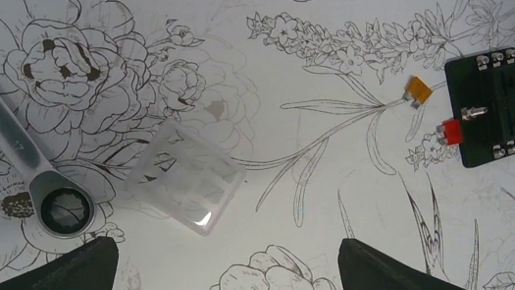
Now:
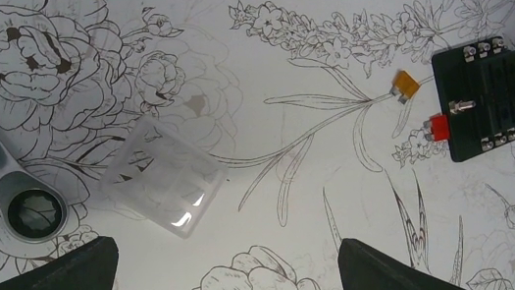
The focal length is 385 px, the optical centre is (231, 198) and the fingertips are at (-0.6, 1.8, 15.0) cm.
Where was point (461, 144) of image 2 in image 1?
[473, 150]
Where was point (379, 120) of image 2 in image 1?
[392, 124]
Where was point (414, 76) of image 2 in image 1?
[426, 82]
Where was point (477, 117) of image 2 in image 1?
[488, 123]
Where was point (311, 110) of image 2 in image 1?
[326, 115]
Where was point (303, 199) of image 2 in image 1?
[319, 200]
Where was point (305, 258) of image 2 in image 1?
[321, 258]
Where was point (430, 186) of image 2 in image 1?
[444, 189]
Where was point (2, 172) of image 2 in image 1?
[36, 172]
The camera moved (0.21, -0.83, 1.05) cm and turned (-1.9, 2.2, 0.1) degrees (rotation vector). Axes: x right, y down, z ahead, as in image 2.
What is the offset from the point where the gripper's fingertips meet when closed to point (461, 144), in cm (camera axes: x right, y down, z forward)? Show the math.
Match in image 1: (473, 150)
Lens distortion: small
With the camera's turn undone = (473, 150) rotated by (1.9, -2.2, -0.1) degrees = (454, 138)
Shift in x = 454 - 461 = -7 px, too small to triangulate
Depth: about 29.7 cm
Right of the camera: about 18.0 cm
Down from the camera: about -4.3 cm
From the fingertips = (right, down, depth) - fingertips = (18.0, -4.3, 29.7) - (-0.6, 1.8, 15.0) = (18.6, -6.1, 14.7) cm
Between the fingers? no
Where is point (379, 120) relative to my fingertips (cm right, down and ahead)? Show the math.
Match in image 1: (392, 124)
Lens distortion: small
With the camera's turn undone = (392, 124) rotated by (1.9, -2.2, -0.1) degrees = (376, 112)
Shift in y = 112 - 120 = -8 px, too small to triangulate
Depth: about 28.0 cm
Right of the camera = (x - centre x) * depth / focal length = (379 - 231) * 28.0 / 385 = 10.8 cm
Down from the camera = (y - centre y) * depth / focal length = (120 - 198) * 28.0 / 385 = -5.7 cm
From the fingertips = (right, down, depth) - fingertips = (10.8, -5.7, 28.0) - (-0.6, 1.8, 15.0) = (11.4, -7.5, 13.0) cm
Between the fingers? no
